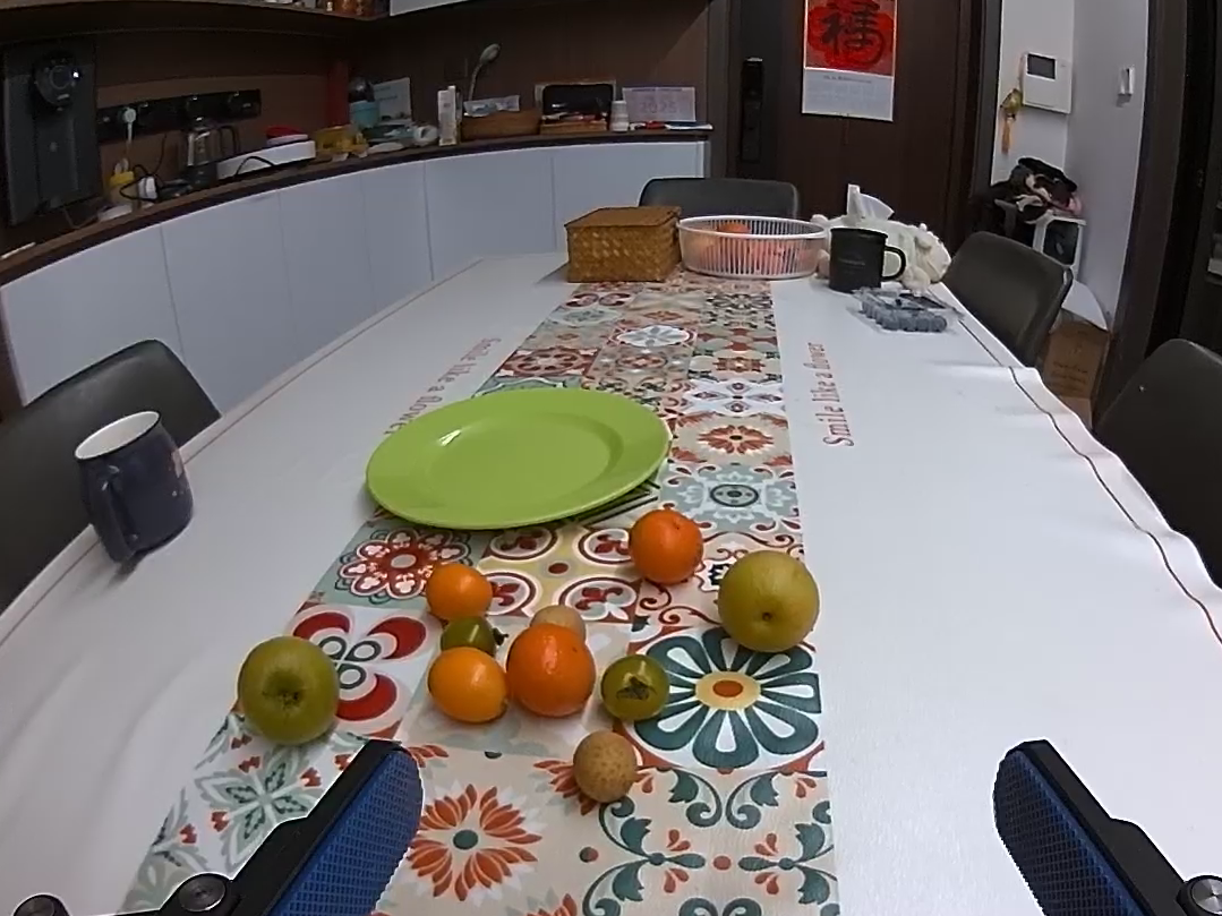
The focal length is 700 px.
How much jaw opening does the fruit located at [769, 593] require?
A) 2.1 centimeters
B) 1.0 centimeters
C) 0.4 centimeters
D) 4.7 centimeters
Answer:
D) 4.7 centimeters
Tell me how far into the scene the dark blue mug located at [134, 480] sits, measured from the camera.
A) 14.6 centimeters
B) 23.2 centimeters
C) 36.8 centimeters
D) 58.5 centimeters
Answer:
C) 36.8 centimeters
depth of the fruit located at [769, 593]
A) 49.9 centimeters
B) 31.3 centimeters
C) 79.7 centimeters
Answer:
B) 31.3 centimeters
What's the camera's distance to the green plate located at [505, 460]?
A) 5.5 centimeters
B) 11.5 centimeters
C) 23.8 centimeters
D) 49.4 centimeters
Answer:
D) 49.4 centimeters
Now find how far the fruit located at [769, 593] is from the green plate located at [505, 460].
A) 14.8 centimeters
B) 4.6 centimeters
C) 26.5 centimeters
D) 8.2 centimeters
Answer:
C) 26.5 centimeters
